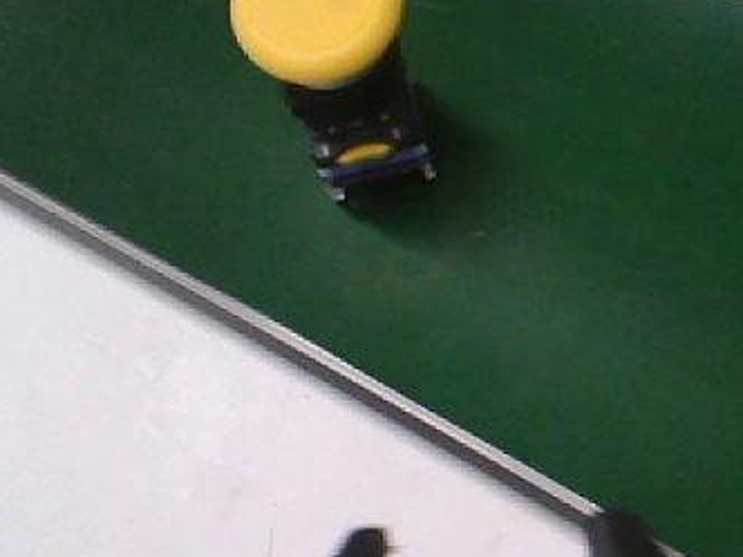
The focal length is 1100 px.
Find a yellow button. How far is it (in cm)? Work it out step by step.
Location: (316, 5)
Edges: (231, 4), (401, 4)
Apparent span = 401 - 231 = 170 px
Physical span ≈ 3.4 cm
Distance from the camera = focal length × physical span / apparent span = 1100 × 3.4 / 170 = 22.0 cm
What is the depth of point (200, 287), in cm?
30.5
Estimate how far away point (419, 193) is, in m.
0.304
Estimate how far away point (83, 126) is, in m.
0.318
